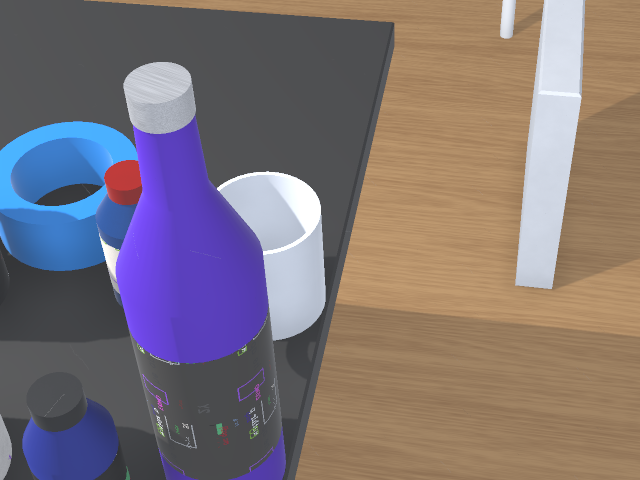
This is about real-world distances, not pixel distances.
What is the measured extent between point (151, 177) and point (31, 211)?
0.319 metres

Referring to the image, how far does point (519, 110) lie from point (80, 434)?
182.3 centimetres

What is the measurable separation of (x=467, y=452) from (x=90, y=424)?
1.206 metres

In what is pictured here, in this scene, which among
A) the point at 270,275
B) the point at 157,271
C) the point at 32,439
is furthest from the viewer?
the point at 270,275

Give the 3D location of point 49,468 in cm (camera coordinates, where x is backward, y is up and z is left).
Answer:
(-61.6, -12.3, 14.6)

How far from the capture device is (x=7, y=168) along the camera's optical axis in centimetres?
85.2

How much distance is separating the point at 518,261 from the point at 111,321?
1.231 m

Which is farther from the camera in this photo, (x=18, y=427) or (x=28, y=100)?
(x=28, y=100)

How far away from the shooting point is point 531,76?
7.853 feet

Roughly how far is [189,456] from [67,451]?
7.2 centimetres

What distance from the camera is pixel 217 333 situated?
0.573 meters

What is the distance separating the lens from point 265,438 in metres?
0.659

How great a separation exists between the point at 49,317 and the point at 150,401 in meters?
0.204

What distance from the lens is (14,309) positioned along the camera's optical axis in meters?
0.817

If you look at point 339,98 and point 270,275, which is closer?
point 270,275

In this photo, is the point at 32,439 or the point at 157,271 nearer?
the point at 157,271

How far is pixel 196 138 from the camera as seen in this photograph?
20.55 inches

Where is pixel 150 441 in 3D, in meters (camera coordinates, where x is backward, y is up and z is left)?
(-0.733, -0.129, 0.109)

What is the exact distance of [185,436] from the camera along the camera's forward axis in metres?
0.634

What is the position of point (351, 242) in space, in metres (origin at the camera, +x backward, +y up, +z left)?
(-2.075, -0.005, -0.057)

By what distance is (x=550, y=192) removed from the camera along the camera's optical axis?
1813 millimetres

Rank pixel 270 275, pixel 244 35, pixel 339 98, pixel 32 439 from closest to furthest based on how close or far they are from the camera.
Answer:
pixel 32 439, pixel 270 275, pixel 339 98, pixel 244 35

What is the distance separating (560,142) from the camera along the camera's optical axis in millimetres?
1738
